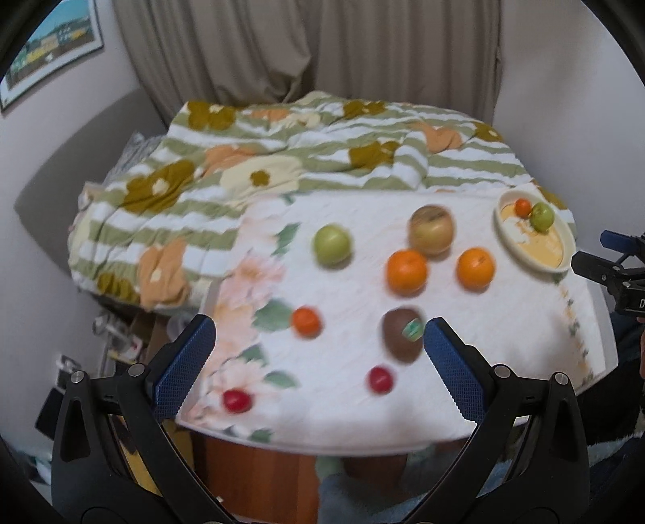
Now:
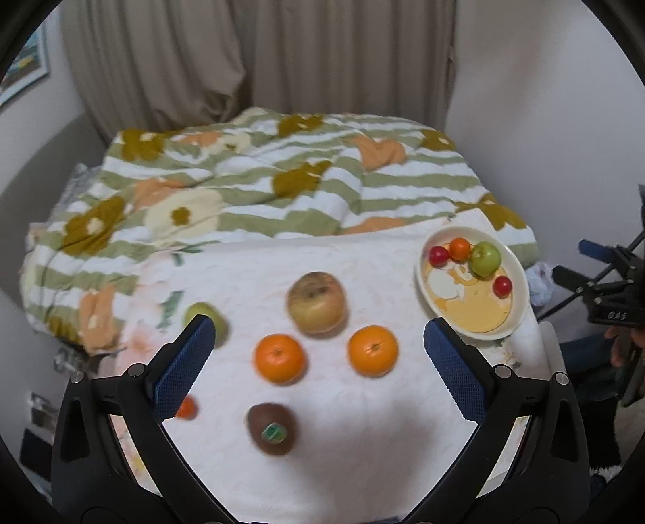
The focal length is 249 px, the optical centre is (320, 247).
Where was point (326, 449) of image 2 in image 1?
hidden
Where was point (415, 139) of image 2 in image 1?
[469, 129]
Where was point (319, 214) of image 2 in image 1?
[399, 181]
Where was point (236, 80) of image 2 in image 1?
[303, 63]
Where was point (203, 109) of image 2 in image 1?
[267, 89]
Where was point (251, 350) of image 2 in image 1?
[375, 270]
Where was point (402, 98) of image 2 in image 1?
[453, 93]
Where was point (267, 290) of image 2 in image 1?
[382, 223]
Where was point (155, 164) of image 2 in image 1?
[225, 134]
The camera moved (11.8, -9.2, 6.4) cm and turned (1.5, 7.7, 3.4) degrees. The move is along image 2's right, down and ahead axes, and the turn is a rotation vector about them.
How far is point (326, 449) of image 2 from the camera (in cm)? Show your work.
In image 1: hidden, so can't triangulate
Depth ≈ 20.6 cm
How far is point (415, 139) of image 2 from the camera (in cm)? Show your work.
In image 1: (469, 129)
Lens distortion: too large to triangulate
Depth ≈ 94.0 cm
